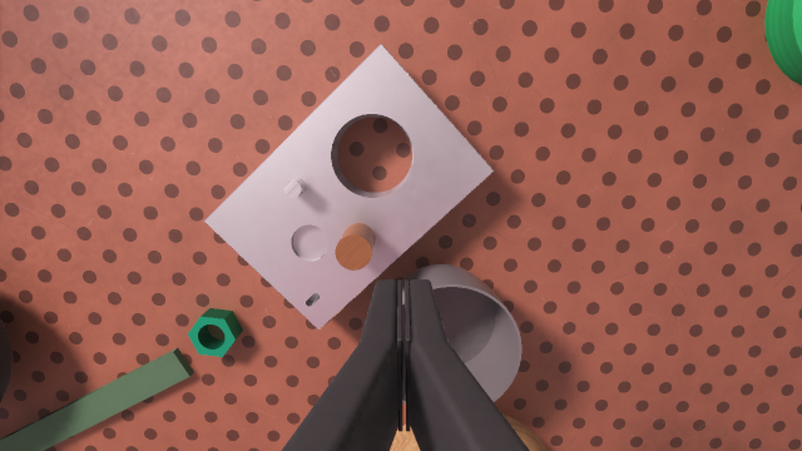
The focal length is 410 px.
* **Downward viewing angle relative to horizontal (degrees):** 79
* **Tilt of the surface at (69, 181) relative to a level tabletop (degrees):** 0
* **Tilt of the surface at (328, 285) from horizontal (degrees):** 0
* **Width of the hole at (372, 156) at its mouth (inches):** 1.8
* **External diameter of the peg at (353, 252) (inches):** 0.7
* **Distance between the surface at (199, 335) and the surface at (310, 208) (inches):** 4.4
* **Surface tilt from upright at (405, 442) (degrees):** 4
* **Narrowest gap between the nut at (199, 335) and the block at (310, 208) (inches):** 1.7
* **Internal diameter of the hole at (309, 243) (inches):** 0.8
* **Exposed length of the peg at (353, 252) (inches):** 1.2
